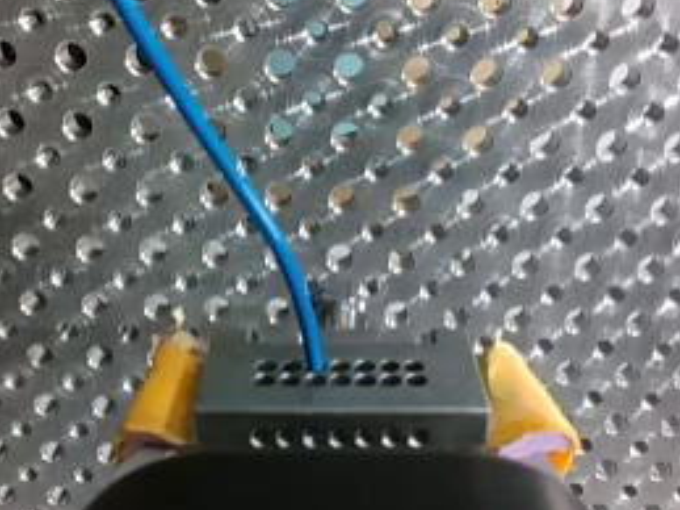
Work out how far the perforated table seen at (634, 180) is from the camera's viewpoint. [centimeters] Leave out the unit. 24.6
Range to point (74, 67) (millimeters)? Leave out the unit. 232
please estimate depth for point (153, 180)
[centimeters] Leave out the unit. 24.4
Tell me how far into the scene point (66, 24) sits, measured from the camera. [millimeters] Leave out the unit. 224
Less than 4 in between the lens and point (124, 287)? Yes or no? No.
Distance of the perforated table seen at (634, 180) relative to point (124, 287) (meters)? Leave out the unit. 0.166
